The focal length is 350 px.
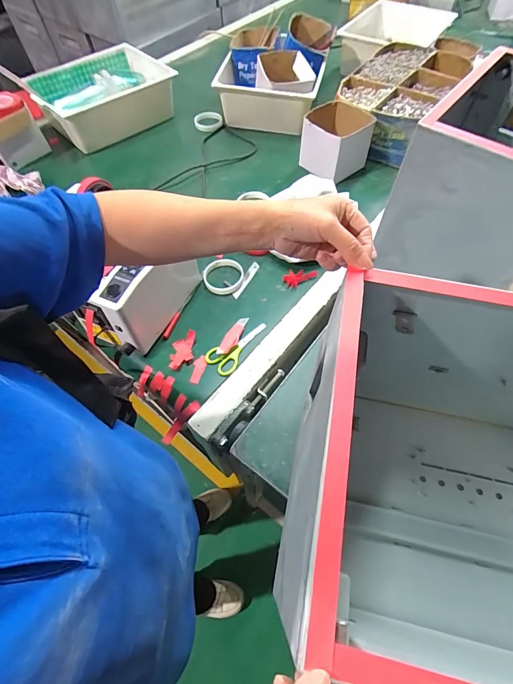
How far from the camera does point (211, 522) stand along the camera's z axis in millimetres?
1161

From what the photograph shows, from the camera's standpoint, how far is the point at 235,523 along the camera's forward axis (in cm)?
115.3

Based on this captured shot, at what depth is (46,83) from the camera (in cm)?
99.7

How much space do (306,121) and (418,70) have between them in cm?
42.0

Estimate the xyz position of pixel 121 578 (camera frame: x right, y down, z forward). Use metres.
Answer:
(-0.103, 0.181, 0.264)

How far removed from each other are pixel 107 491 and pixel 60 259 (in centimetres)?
20.4

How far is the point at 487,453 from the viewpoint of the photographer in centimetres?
54.4

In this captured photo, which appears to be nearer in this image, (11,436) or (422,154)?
(11,436)

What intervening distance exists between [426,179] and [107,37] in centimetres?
167.3

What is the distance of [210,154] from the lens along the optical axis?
1003 mm

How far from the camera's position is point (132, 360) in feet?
2.106

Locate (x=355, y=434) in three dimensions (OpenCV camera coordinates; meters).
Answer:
(0.162, 0.151, 0.564)

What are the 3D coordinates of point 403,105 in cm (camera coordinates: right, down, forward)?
(36.7, -58.8, 86.0)

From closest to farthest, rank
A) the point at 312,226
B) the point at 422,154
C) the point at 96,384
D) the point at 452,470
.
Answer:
the point at 312,226 < the point at 96,384 < the point at 422,154 < the point at 452,470

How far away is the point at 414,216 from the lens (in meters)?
0.546

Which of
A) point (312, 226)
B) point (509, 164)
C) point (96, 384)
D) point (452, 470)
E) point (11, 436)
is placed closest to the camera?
point (11, 436)

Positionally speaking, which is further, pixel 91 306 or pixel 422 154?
pixel 91 306

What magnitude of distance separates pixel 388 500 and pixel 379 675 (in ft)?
1.146

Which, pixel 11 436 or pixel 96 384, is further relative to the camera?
pixel 96 384

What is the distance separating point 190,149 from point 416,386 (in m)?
0.961

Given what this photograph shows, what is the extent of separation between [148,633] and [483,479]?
1.643 ft

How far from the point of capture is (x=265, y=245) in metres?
0.342

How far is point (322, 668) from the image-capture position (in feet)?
0.628
